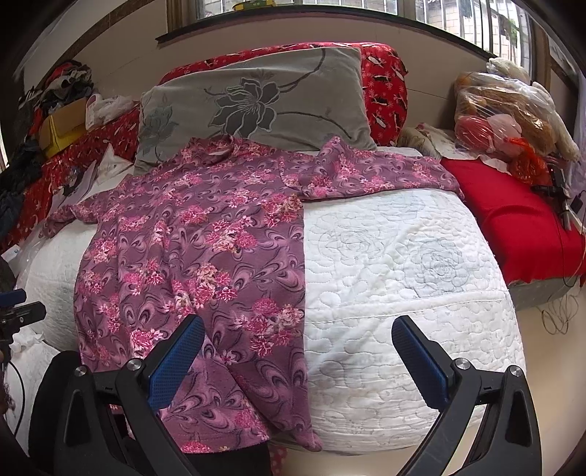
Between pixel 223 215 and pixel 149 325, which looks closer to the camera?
pixel 149 325

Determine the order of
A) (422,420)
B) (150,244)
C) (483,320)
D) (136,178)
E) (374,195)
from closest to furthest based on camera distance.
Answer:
1. (422,420)
2. (483,320)
3. (150,244)
4. (374,195)
5. (136,178)

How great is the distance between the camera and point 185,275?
224 mm

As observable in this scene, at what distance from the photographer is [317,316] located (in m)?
0.197

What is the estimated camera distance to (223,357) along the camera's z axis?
175 mm

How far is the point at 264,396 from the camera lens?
0.158 meters

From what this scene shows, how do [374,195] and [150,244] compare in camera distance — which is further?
[374,195]

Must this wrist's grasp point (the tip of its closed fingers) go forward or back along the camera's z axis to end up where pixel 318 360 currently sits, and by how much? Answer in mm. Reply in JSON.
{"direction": "forward", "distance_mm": 45}

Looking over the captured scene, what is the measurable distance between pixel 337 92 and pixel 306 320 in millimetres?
436

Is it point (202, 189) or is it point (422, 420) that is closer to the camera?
point (422, 420)

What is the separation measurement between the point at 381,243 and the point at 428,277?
2.71 inches

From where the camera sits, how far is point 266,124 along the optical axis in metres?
0.409

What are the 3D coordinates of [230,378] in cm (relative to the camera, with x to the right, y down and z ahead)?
(-5.6, 10.9, 16.4)

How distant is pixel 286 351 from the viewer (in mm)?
178

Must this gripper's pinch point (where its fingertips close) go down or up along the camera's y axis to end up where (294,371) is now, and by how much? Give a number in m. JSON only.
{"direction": "down", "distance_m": 0.064}

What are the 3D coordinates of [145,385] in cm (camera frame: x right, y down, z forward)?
(-5.2, 4.6, 5.4)

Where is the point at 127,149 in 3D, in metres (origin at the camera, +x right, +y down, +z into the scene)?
(-0.555, -0.331, 0.529)

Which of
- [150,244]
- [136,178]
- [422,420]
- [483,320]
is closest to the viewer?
[422,420]

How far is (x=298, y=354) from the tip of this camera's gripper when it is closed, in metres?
0.068

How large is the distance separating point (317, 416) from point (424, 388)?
128 millimetres

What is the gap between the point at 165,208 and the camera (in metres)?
0.292

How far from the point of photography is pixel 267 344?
0.181 metres

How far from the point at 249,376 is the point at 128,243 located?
9.48 inches

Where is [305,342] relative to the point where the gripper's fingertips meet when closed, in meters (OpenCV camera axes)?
(0.007, 0.043, 0.054)

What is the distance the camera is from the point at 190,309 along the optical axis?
0.192 m

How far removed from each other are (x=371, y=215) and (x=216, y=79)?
1.461 ft

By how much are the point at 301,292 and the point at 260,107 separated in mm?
394
